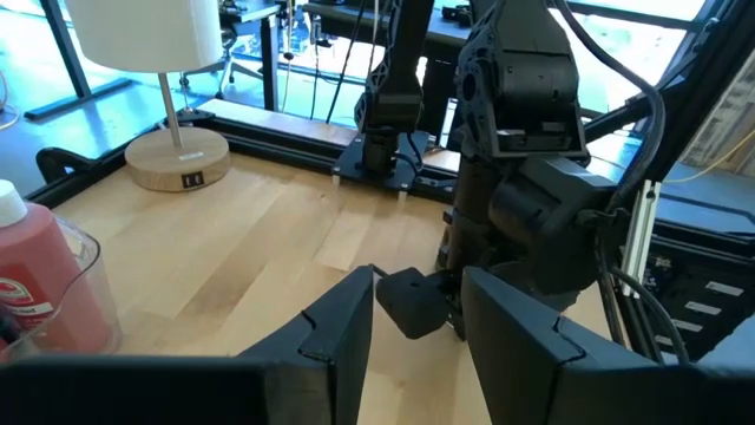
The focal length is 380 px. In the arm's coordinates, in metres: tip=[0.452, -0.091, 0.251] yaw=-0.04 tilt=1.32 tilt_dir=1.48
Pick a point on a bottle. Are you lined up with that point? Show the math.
Bottle: pixel (40, 269)
Going straight down, the gripper lands: below the image
Offset right in the image ≈ -0.233 m
Offset up in the image ≈ 0.122 m
Image right, in the arm's axes = (cos(yaw), sin(yaw)) = (cos(-0.04), sin(-0.04)) = (0.999, -0.040)
Image up, in the arm's axes = (-sin(yaw), cos(yaw)) = (0.040, 0.999)
Move = offset right × image right + offset up × image up = -0.233 × (0.999, -0.040) + 0.122 × (0.040, 0.999) = (-0.228, 0.131) m
New position = tip + move = (0.452, -0.091) + (-0.228, 0.131) = (0.224, 0.040) m
Distance to move = √((-0.228)² + 0.131²) = 0.263 m
Lined up (within 0.02 m)? 0.263 ≥ 0.02, so no
